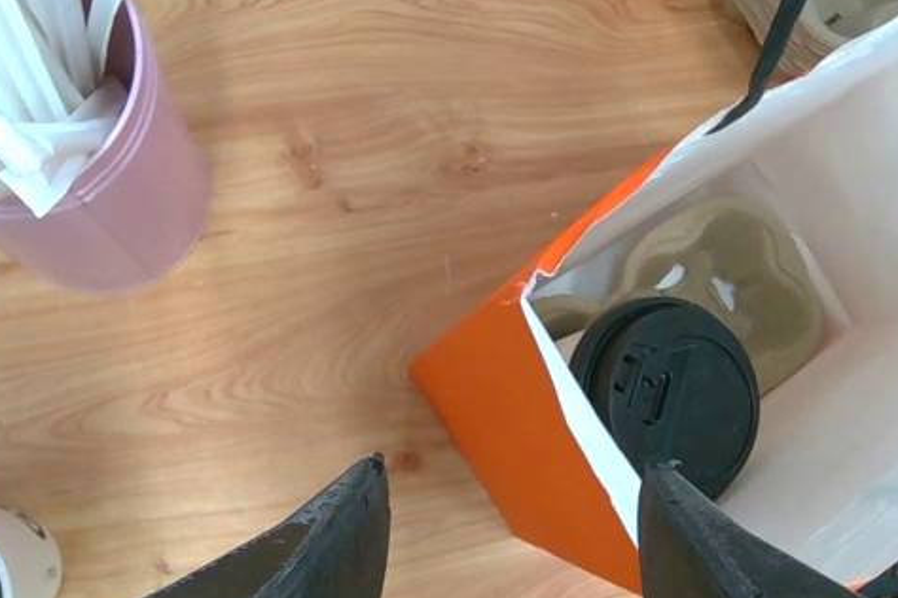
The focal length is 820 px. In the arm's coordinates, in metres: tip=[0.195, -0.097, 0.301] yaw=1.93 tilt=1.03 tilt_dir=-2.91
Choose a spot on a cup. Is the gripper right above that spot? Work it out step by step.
Cup: at (107, 243)
Where the gripper would land: (394, 482)
Error right in the picture ~ -0.127 m
Error up in the picture ~ 0.097 m
Picture right, in the arm's axes = (cos(yaw), sin(yaw)) = (cos(1.93), sin(1.93)) = (-0.352, 0.936)
Picture up, in the arm's axes = (-sin(yaw), cos(yaw)) = (-0.936, -0.352)
Move = error right * picture right + error up * picture up = -0.127 * (-0.352, 0.936) + 0.097 * (-0.936, -0.352) = (-0.046, -0.153) m
Target = tip + move = (0.195, -0.097) + (-0.046, -0.153) = (0.149, -0.250) m
Distance to move = sqrt((-0.046)**2 + (-0.153)**2) = 0.160 m
Lined up (within 0.02 m)? 0.160 >= 0.02, so no
